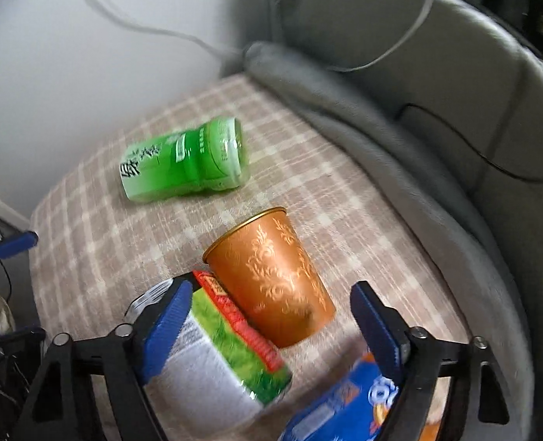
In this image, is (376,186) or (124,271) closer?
(124,271)

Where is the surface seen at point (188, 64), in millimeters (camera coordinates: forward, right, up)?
(312, -134, 253)

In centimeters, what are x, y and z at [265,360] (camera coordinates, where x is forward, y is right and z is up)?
(11.9, -0.3, -7.9)

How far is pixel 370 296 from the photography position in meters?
0.095

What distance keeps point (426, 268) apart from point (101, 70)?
478 mm

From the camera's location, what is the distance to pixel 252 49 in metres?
0.275

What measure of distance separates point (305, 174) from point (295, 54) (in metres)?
0.178

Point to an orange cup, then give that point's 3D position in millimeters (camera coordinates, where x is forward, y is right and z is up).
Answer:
[275,277], at (142, 2, -34)

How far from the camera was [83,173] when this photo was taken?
0.256 metres

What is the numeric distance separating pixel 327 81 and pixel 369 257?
196 millimetres

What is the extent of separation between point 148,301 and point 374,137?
238mm

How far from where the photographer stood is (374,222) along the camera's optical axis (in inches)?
8.54

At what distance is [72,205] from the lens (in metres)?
0.235

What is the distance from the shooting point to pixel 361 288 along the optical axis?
0.100 meters

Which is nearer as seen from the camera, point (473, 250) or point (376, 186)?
point (473, 250)

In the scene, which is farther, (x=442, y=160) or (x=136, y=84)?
(x=136, y=84)

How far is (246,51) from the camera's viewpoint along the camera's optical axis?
28.4 cm

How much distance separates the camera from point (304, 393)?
159mm
